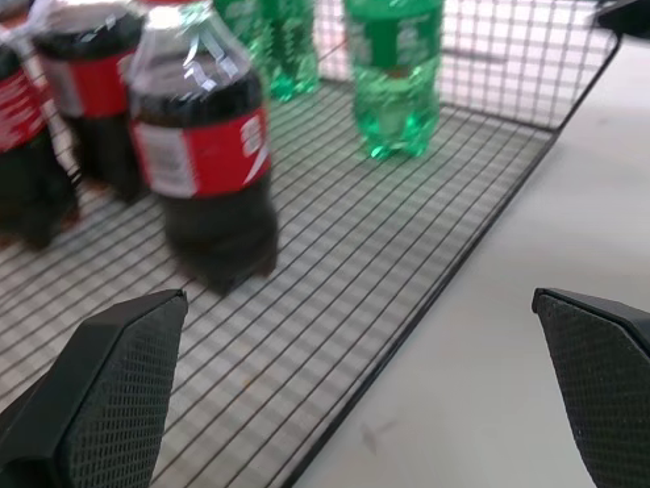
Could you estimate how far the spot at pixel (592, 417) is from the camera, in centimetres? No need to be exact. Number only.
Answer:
8
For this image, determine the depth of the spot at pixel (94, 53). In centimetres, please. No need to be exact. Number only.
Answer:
27
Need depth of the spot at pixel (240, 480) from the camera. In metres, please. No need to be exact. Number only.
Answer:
0.20
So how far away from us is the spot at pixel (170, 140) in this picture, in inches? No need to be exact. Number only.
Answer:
8
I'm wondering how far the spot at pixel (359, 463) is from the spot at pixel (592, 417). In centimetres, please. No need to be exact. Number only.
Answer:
13
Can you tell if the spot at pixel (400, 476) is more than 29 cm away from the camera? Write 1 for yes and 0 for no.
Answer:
0
